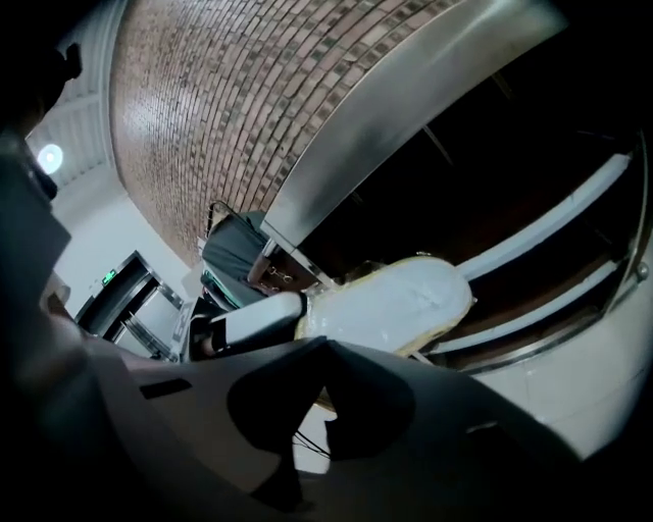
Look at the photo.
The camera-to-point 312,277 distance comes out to 0.359m.
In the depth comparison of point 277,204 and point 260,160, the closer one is point 277,204.
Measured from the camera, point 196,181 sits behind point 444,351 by 0.552m.
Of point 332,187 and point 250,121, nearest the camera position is point 332,187.
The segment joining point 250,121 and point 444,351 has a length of 1.252m.
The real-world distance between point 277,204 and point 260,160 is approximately 0.692m.
